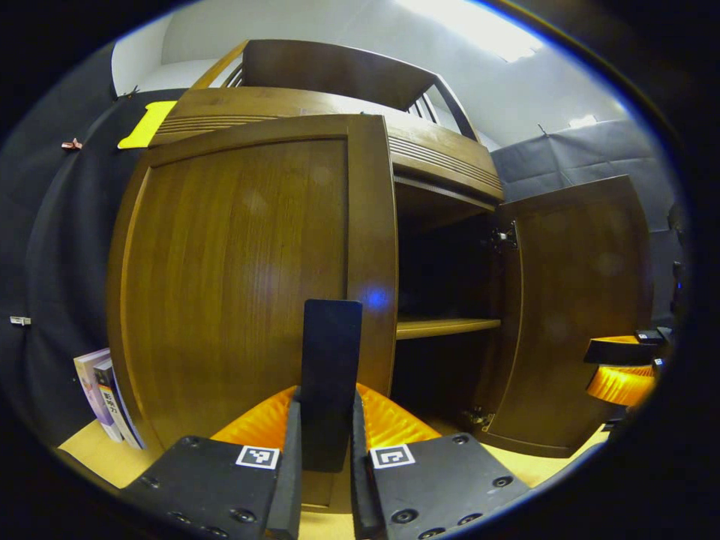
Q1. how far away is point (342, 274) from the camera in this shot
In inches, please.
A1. Around 6.7 in

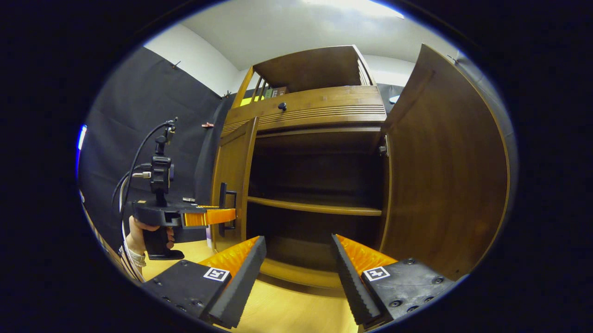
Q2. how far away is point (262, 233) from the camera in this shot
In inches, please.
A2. Around 30.3 in

